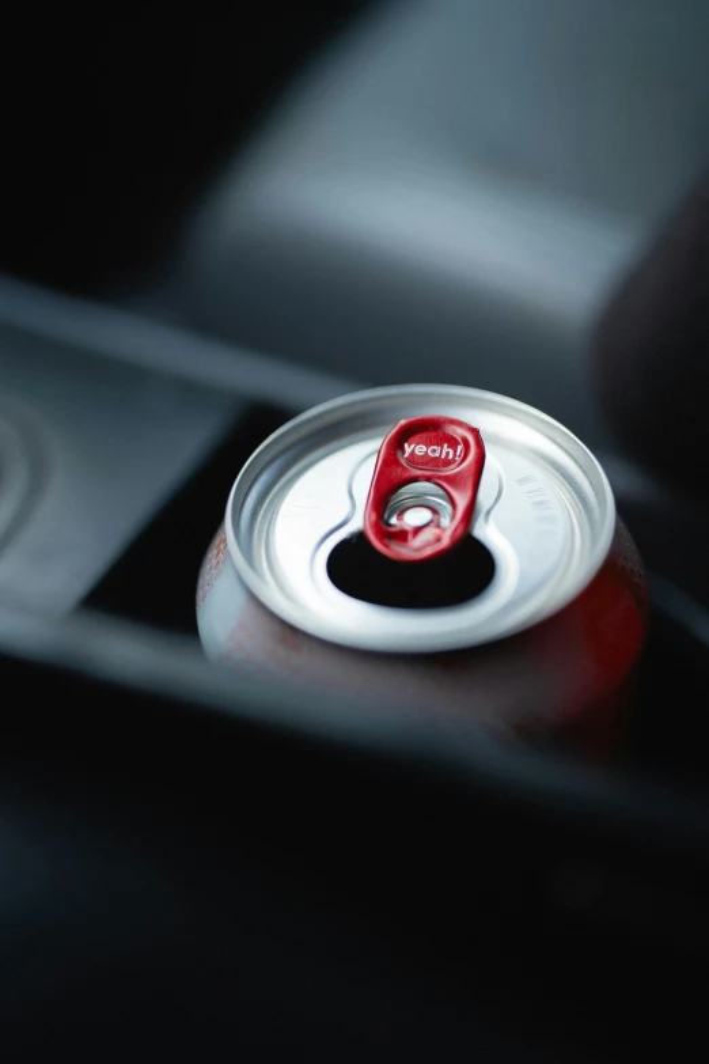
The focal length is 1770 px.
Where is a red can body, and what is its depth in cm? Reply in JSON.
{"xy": [474, 680], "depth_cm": 23.5}
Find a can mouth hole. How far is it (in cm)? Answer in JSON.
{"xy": [410, 576], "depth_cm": 25.1}
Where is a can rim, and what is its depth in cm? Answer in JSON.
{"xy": [328, 421], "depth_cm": 26.8}
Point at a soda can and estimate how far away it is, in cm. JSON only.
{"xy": [433, 564], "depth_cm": 25.1}
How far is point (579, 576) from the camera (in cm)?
23.9
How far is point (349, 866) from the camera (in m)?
0.237
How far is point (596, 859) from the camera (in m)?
0.218
